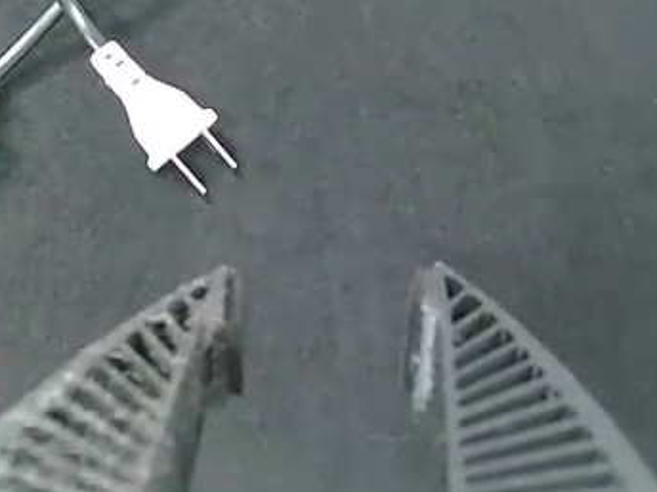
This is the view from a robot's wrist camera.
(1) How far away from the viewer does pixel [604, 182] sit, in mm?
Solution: 273 millimeters
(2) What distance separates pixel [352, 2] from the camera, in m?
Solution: 0.281 meters
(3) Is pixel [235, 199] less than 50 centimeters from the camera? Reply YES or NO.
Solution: YES
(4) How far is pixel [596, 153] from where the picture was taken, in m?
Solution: 0.276 meters
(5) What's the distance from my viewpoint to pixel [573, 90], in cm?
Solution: 28.2 centimeters
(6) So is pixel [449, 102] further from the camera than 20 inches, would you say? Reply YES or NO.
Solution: NO
